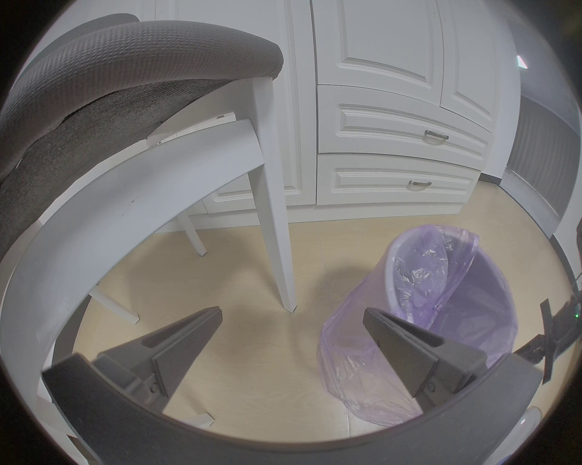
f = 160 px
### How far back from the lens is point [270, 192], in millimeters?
~147 mm

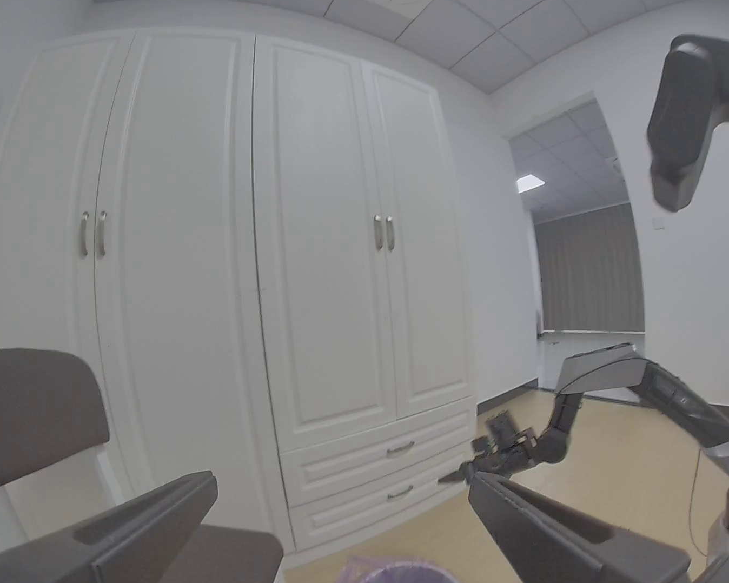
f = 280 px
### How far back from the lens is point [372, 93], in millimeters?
~959 mm

